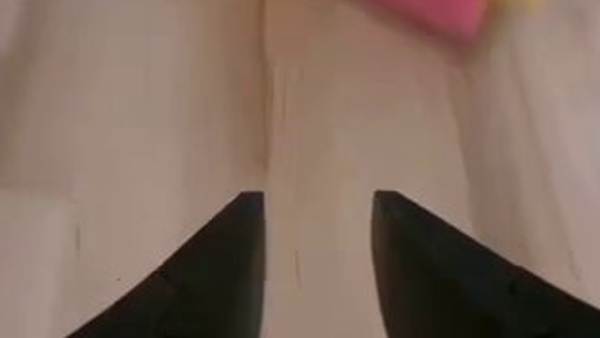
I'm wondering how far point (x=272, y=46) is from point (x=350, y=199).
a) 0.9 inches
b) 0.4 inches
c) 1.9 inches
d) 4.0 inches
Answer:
d
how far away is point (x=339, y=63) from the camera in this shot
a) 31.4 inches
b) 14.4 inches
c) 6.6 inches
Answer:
b
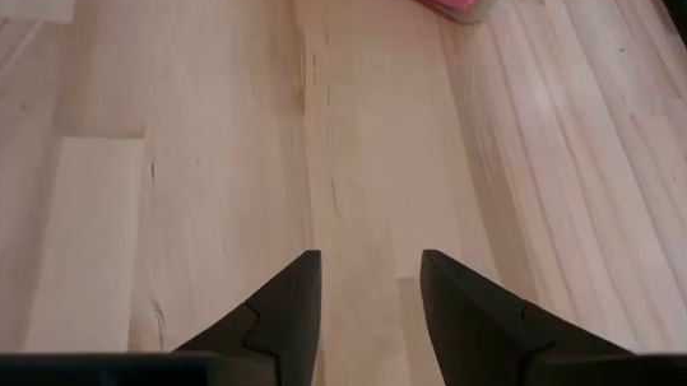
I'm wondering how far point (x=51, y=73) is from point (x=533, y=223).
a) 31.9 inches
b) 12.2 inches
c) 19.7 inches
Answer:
b
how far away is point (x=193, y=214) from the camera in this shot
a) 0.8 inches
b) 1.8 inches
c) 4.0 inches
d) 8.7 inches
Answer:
d
